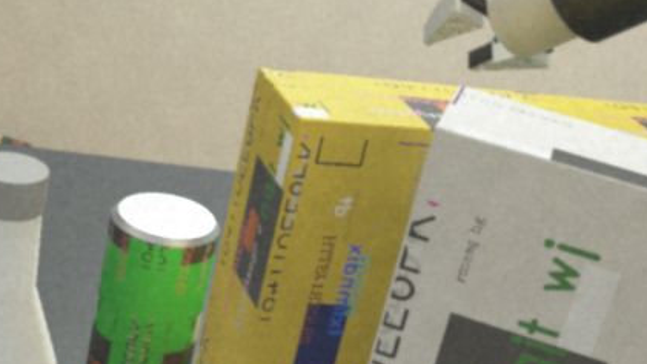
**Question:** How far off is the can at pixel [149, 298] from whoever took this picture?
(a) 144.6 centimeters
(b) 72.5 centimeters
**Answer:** (b) 72.5 centimeters

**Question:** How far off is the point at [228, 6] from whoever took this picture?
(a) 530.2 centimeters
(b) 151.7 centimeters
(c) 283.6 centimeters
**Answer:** (c) 283.6 centimeters

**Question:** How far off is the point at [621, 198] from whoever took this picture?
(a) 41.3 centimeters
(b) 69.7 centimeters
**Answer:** (a) 41.3 centimeters

